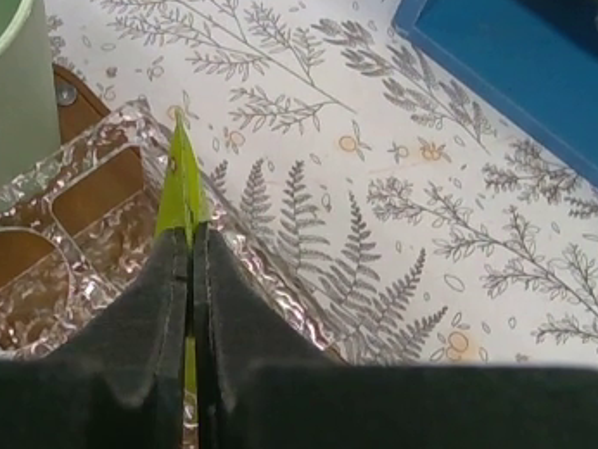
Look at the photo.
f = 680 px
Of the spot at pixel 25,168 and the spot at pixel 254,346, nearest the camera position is the spot at pixel 254,346.
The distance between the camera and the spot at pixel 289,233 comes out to 32.7 cm.
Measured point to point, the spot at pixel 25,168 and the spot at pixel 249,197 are 11.8 cm apart.
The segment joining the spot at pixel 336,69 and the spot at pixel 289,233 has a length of 9.5 cm.
